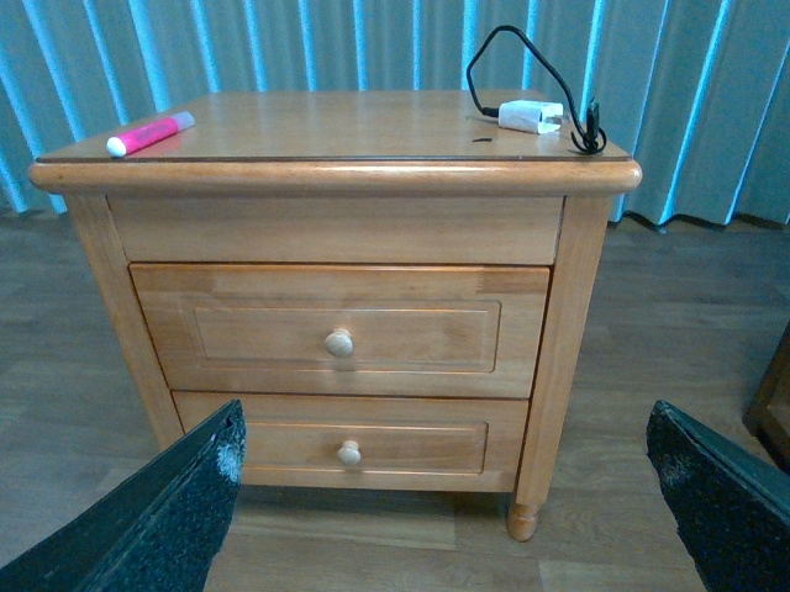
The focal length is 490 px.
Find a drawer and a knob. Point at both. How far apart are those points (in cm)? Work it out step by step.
Drawer: at (428, 332), depth ≈ 45.5 cm
Knob: at (338, 344), depth ≈ 45.0 cm
Gap in the image plane ≈ 8.3 cm
Depth gap = 45.5 - 45.0 = 0.5 cm
Straight-line distance = √(gap in the image plane² + depth gap²) = √(8.3² + 0.5²) = 8.3 cm
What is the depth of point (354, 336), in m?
0.461
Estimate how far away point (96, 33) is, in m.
1.317
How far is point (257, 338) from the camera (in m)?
0.470
